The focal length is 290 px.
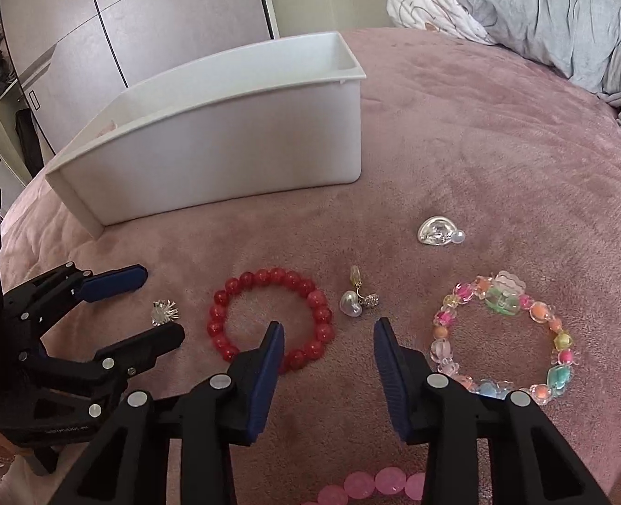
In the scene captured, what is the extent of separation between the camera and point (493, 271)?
136 millimetres

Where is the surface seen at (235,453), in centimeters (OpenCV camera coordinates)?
(-3.6, 9.1, 10.2)

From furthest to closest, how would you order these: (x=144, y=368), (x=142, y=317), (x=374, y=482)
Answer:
1. (x=142, y=317)
2. (x=144, y=368)
3. (x=374, y=482)

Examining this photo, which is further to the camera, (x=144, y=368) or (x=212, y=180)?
(x=212, y=180)

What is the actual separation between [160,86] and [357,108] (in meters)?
0.269

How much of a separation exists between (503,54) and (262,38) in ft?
4.650

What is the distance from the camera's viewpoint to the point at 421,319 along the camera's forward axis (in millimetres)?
131

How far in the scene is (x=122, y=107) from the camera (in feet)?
0.910

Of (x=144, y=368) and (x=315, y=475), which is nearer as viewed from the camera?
(x=315, y=475)

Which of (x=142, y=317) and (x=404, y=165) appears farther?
(x=404, y=165)

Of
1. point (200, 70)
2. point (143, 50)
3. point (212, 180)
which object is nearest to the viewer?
point (212, 180)

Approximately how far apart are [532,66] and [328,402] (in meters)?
0.828

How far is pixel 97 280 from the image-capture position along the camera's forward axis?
0.519 feet

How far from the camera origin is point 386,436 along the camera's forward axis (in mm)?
95

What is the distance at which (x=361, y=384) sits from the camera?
0.380 ft

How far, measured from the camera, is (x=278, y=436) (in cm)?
10.6

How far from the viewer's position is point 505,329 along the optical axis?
11.0 centimetres

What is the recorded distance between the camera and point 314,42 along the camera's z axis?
25.1 centimetres

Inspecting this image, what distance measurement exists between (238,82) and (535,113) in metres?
0.398

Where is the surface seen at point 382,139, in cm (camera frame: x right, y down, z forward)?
(6.8, -10.9, 25.3)

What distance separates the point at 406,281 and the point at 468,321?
0.134 ft

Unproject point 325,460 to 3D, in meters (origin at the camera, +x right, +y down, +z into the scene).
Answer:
(0.005, 0.086, 0.094)

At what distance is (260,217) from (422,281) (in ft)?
0.394
